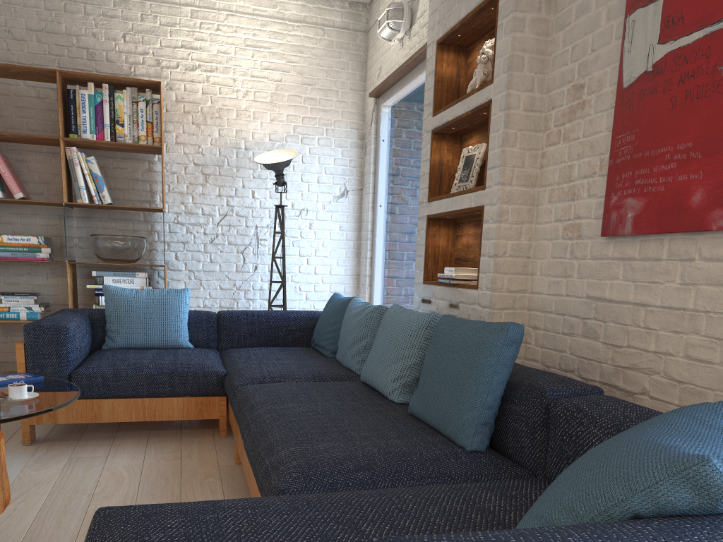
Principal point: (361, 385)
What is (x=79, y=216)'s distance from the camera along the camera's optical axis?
4650 millimetres

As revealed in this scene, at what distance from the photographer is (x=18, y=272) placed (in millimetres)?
4611

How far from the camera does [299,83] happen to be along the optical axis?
4.89 m

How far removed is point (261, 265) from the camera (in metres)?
5.09

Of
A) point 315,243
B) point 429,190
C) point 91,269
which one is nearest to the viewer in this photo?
point 429,190

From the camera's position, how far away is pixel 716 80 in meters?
1.71

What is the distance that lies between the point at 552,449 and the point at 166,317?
2.80 meters

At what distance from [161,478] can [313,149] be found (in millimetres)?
3280

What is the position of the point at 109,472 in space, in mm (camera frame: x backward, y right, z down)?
(-2842, -1162, 401)

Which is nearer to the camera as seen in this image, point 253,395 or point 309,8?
point 253,395

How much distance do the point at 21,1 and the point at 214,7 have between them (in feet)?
4.32

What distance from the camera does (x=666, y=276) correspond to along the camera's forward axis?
6.36 feet

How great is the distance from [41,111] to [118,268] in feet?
3.95

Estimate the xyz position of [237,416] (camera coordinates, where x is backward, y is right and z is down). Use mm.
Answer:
(-2666, -537, 131)

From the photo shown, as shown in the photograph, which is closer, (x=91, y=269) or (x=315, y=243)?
(x=91, y=269)

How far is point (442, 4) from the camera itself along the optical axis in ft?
10.3

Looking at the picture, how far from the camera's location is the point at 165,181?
477cm

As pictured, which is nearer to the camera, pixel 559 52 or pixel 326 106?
pixel 559 52

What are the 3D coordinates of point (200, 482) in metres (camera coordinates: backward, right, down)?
(-2.76, -0.72, 0.43)

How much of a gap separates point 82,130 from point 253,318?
1775mm

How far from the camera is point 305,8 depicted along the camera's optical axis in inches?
189

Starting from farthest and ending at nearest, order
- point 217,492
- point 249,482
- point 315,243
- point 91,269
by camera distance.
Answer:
point 315,243
point 91,269
point 217,492
point 249,482

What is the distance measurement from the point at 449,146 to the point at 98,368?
7.27ft
